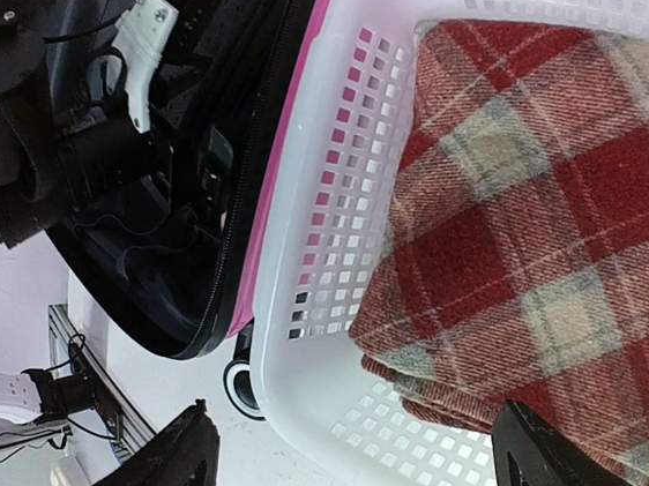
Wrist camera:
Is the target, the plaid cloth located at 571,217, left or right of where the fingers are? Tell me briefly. Hmm, right.
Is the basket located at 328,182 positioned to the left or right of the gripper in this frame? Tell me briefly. Left, that's it.
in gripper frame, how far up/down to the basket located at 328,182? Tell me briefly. Move the gripper 0.024 m up.
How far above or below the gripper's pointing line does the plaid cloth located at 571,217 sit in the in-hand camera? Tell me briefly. Target offset 0.020 m up.
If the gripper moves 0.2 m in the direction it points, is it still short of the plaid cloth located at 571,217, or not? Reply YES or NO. NO
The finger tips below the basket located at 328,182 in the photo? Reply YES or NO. YES.
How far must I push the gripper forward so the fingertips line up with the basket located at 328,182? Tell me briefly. That'd be 0.119 m.
